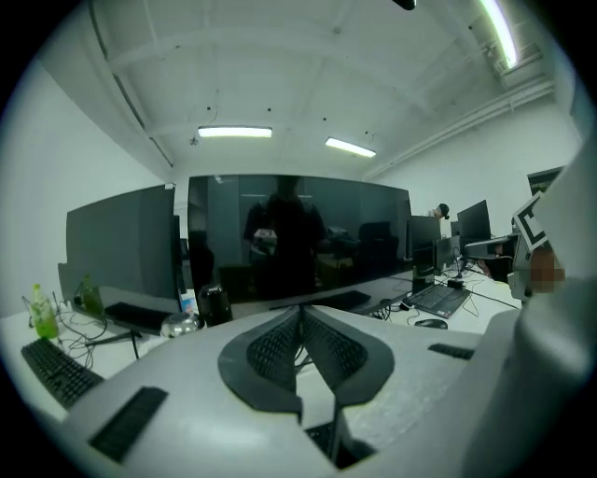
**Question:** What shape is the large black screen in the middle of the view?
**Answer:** Wide rectangle

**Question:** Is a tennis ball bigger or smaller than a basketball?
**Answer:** A tennis ball is smaller than a basketball.

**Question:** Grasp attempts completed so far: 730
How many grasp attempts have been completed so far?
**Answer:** 730 grasp attempts

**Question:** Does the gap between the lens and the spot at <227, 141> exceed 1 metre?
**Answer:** yes

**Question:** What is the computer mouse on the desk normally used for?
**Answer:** It is used to move the pointer and click on things on a computer screen.

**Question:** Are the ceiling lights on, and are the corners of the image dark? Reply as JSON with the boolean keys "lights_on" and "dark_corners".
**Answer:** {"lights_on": true, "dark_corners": true}

